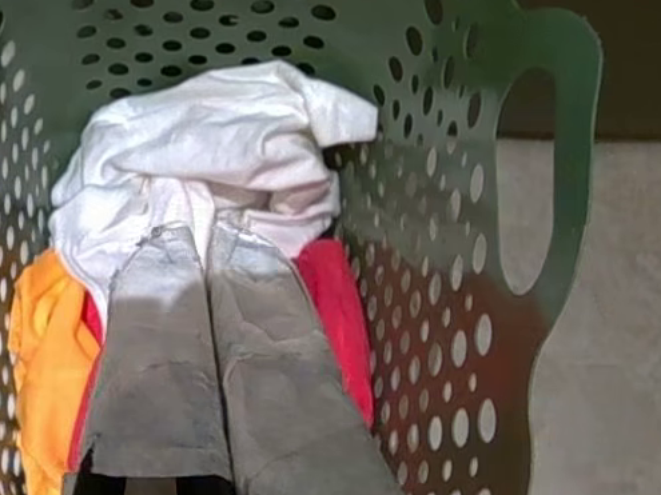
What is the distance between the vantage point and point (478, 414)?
0.435m

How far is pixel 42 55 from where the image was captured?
22.31 inches

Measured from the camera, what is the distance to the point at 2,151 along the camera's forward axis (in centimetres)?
53.5

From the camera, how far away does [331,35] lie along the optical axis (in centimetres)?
59.6

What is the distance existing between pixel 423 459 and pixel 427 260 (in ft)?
0.366

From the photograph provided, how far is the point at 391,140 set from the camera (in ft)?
1.927

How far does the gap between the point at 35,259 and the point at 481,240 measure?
1.092 ft

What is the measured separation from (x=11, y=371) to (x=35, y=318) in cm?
4.2

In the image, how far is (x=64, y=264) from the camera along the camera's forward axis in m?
0.567

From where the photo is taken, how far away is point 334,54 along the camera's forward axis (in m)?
0.609

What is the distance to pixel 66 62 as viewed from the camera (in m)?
0.593

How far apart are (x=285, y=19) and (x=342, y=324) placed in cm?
20.8

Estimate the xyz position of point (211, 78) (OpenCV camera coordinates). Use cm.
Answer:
(-8.8, -12.3, 62.8)

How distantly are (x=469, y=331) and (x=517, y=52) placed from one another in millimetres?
135

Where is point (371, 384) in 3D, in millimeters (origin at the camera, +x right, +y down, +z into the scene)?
(24, 90, 584)

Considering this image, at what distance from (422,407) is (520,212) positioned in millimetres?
322

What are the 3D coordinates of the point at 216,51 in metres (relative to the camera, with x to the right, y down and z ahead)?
(-0.082, -0.139, 0.616)

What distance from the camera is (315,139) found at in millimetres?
620
